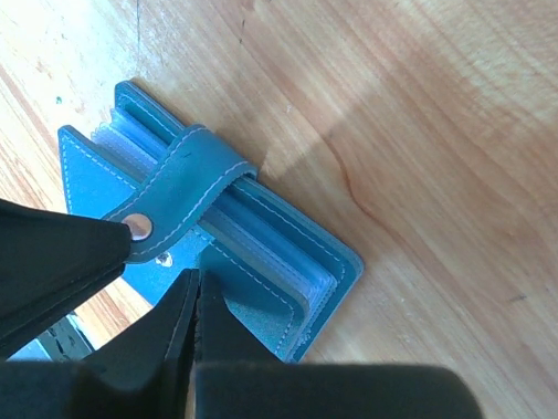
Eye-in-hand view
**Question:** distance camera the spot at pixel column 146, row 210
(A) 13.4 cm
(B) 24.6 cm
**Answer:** (A) 13.4 cm

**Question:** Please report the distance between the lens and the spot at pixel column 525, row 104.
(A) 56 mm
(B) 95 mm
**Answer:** (B) 95 mm

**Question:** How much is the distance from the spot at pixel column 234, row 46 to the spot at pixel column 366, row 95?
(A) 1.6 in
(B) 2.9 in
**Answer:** (A) 1.6 in

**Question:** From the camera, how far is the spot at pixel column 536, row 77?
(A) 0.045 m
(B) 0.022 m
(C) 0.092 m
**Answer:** (C) 0.092 m

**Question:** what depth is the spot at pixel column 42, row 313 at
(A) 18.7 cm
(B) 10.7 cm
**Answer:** (B) 10.7 cm

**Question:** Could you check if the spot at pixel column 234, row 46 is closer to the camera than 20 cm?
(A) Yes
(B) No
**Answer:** (A) Yes

